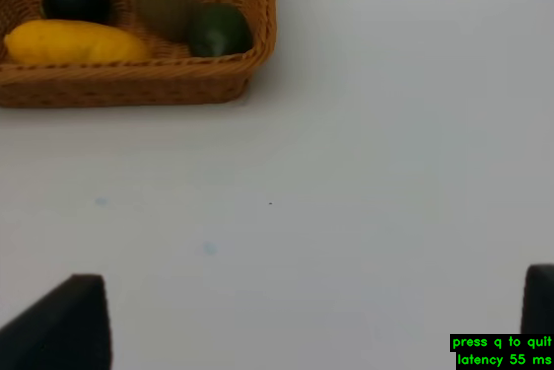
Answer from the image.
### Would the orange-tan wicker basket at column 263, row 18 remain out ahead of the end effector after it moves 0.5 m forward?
No

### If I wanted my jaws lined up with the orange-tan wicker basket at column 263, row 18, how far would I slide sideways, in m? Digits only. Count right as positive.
-0.031

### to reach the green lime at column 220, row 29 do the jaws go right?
No

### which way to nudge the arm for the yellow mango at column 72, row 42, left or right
left

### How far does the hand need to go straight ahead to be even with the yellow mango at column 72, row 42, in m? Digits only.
0.386

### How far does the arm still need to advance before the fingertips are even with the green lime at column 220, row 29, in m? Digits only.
0.400

